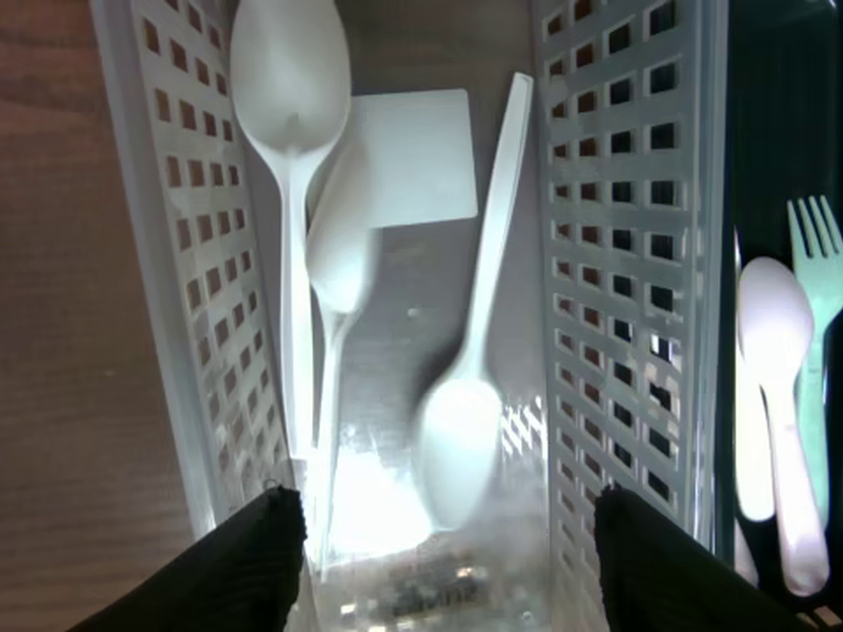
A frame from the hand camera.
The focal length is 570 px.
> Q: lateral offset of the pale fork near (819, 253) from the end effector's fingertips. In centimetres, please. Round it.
Right 15 centimetres
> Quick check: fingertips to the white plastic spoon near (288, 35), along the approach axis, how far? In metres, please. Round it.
0.13 metres
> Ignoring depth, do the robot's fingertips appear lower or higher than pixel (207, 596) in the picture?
Higher
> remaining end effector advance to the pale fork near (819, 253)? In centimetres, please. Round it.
14 centimetres
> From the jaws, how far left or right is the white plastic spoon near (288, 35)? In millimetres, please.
Left 49 millimetres
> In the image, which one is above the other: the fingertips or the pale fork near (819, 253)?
The pale fork near (819, 253)
